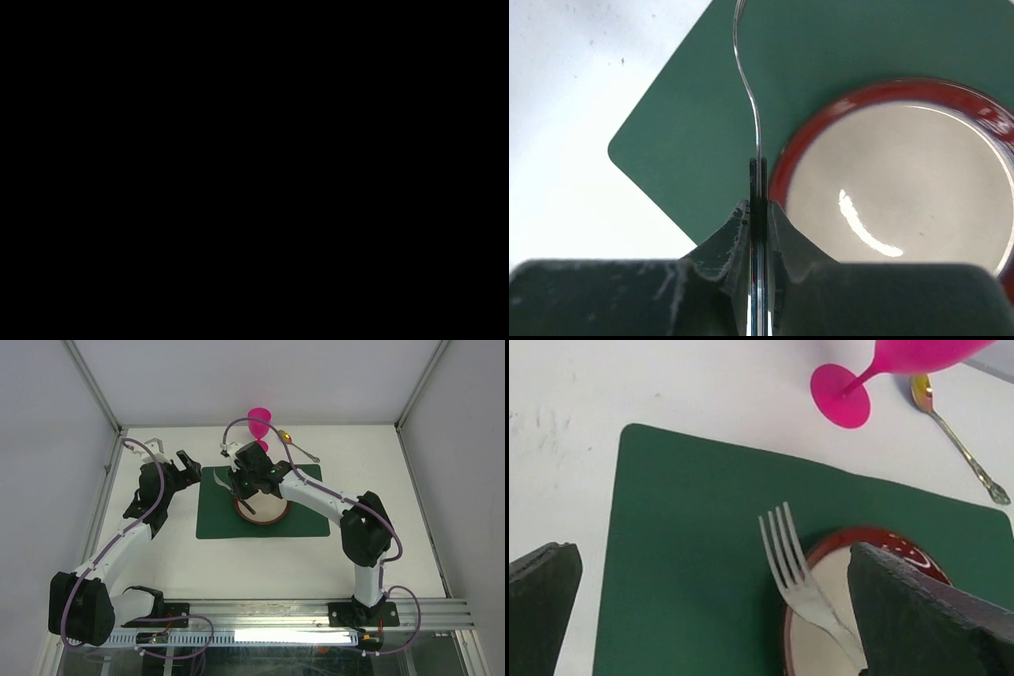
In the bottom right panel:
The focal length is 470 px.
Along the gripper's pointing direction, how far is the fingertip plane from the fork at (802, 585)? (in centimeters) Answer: 4.4 cm.
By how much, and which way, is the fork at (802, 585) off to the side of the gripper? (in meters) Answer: 0.050 m to the right.
